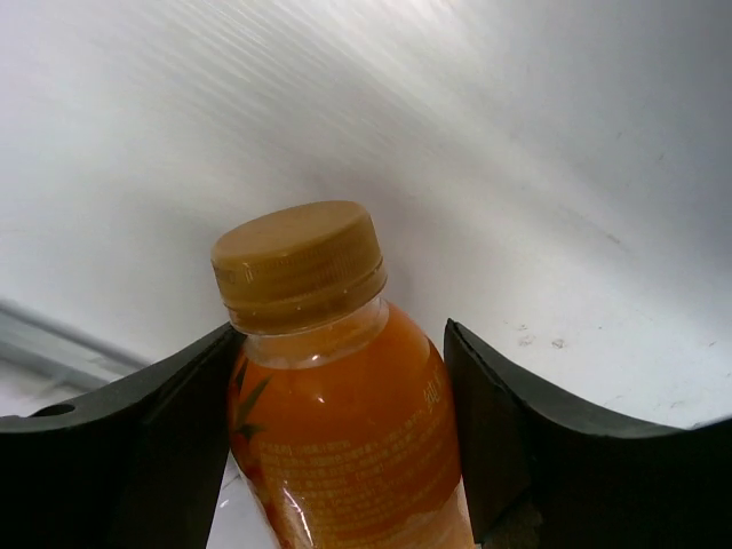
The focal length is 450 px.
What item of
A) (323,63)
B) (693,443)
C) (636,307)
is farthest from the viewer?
(636,307)

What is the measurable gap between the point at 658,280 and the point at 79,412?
0.200m

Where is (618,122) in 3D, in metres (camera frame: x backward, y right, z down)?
(-0.148, 0.084, -0.053)

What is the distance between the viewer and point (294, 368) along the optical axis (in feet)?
0.347

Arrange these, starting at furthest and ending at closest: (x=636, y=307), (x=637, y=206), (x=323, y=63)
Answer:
(x=636, y=307), (x=637, y=206), (x=323, y=63)

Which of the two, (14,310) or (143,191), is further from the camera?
(14,310)

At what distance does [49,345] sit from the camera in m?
0.190

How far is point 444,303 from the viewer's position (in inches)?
7.25

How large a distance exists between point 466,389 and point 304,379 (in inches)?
1.69

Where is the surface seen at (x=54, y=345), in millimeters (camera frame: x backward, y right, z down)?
(-190, -134, 28)

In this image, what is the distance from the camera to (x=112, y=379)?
7.94 inches

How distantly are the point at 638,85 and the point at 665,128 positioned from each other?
1.9 cm

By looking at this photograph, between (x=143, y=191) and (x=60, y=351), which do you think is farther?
(x=60, y=351)

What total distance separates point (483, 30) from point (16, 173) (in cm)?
16.0

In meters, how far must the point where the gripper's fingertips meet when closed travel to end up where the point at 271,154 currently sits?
0.064

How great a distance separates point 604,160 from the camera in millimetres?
154

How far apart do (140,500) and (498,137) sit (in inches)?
5.51

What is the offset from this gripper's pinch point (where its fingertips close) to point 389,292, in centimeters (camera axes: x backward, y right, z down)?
(-3.1, 1.6, -1.2)

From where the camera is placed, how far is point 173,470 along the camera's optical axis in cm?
8.9

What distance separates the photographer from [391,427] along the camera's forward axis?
10.3 centimetres

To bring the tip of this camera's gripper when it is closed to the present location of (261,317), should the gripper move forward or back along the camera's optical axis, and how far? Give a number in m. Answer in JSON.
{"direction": "back", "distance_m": 0.047}

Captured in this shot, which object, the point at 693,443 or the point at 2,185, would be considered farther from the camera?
the point at 2,185

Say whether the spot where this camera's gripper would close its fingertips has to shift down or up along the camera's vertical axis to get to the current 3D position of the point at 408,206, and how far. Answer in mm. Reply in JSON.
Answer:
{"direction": "up", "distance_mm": 43}

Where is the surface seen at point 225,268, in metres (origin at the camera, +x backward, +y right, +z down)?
(-0.104, -0.033, -0.003)

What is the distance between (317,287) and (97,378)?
0.508 ft

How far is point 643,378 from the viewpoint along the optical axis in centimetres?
21.0

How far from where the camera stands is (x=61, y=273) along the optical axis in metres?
0.172
